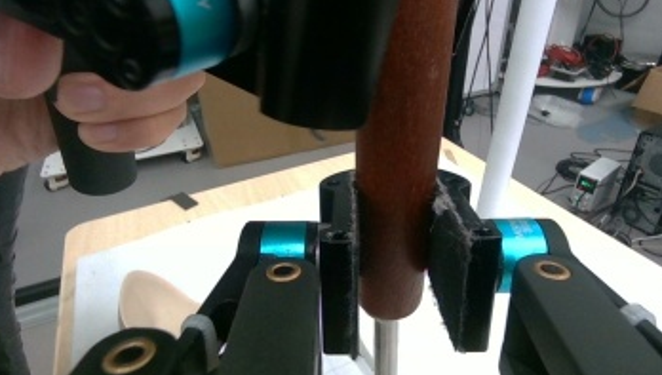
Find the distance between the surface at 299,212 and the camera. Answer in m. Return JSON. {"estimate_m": 0.53}
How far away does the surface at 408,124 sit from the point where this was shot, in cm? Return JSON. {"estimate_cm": 8}
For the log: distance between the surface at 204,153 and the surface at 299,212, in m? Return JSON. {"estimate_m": 1.64}
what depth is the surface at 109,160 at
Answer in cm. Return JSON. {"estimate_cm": 15}
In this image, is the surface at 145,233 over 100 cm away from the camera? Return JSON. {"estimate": false}
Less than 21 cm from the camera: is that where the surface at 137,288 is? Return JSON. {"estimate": false}
